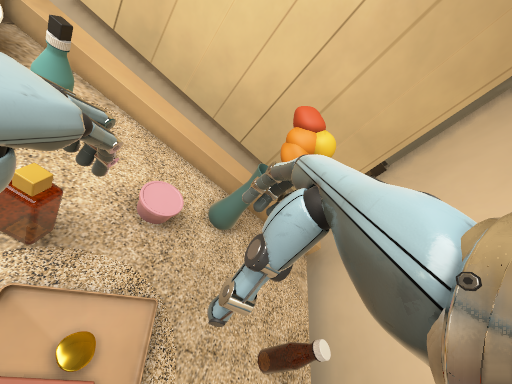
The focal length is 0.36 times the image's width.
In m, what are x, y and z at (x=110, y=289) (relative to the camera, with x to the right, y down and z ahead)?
(-0.272, 0.182, 0.374)

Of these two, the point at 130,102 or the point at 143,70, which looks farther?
the point at 143,70

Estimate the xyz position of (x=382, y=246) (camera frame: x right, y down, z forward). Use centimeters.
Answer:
(3.7, 1.6, 5.8)

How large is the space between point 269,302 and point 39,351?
482mm

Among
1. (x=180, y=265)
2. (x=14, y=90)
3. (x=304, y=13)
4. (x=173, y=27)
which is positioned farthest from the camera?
(x=173, y=27)

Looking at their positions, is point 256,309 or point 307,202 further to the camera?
point 256,309

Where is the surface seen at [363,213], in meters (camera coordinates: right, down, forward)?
(0.037, 0.007, 0.069)

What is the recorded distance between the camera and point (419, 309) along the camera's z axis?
4.9 centimetres

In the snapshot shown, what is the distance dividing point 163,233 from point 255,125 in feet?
2.259

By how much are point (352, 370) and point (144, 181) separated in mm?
803

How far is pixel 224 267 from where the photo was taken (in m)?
0.567

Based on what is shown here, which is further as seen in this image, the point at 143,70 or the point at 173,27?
the point at 143,70

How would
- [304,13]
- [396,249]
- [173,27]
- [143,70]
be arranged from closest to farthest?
[396,249] < [304,13] < [173,27] < [143,70]

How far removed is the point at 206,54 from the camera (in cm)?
86.0

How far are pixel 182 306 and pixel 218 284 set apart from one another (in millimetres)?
107

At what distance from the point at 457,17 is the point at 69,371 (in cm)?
131.6

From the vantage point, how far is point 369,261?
0.060 meters

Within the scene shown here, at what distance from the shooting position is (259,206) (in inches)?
9.69

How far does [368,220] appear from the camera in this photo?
66 millimetres

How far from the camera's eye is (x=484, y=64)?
0.723 metres

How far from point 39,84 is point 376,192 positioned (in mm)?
191

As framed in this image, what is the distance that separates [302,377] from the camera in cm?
53.0

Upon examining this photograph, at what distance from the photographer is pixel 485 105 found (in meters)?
0.805
